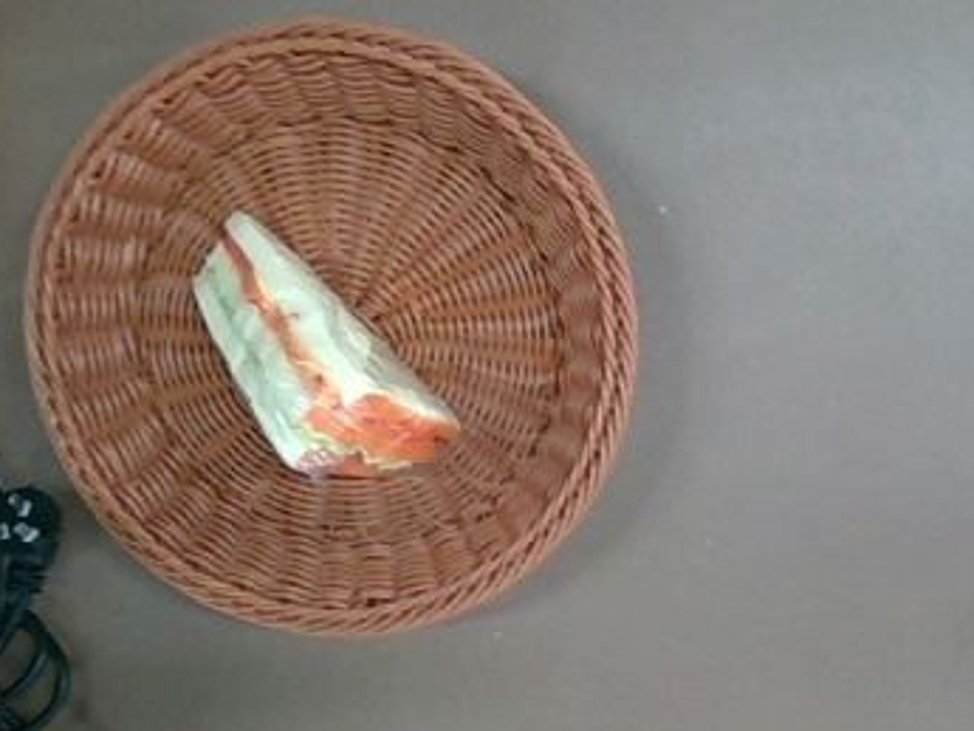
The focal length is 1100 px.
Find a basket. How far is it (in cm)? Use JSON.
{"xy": [379, 150], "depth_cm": 54.9}
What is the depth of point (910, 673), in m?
0.634
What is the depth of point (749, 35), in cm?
55.8
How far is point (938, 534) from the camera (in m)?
0.619
